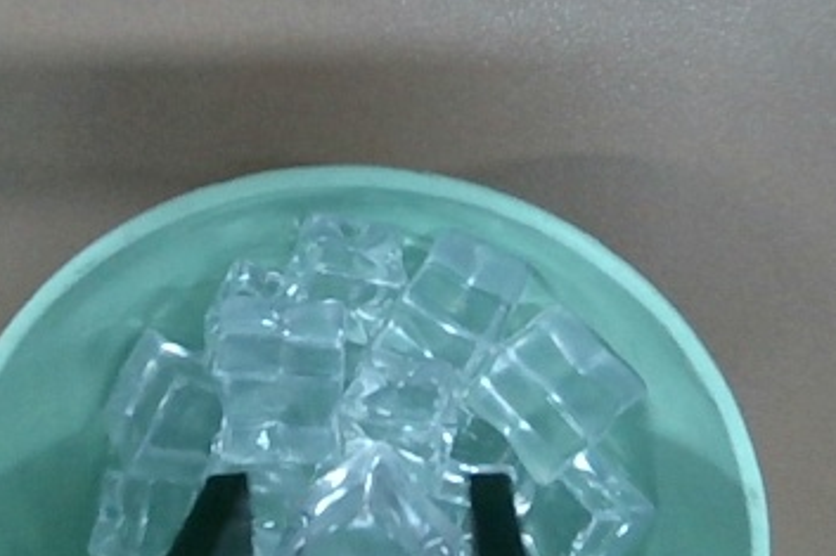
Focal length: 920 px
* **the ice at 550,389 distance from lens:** 176 mm
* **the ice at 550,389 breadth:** 26 mm
